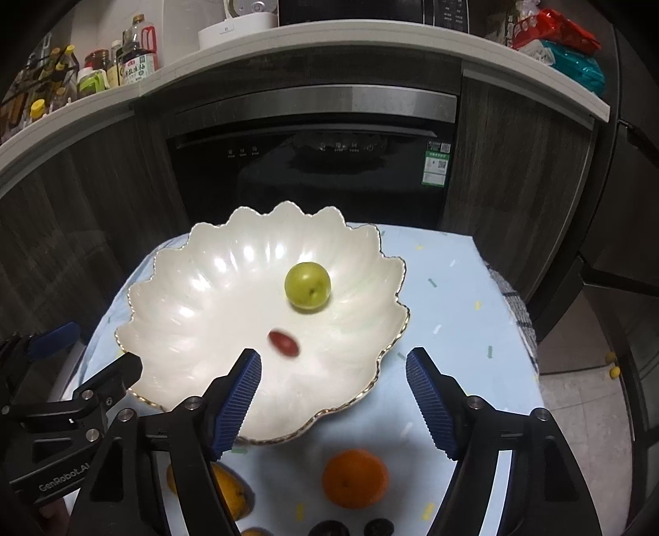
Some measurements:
For a two-finger grasp, how wide is the green fruit at column 307, row 285? Roughly 4.6 centimetres.
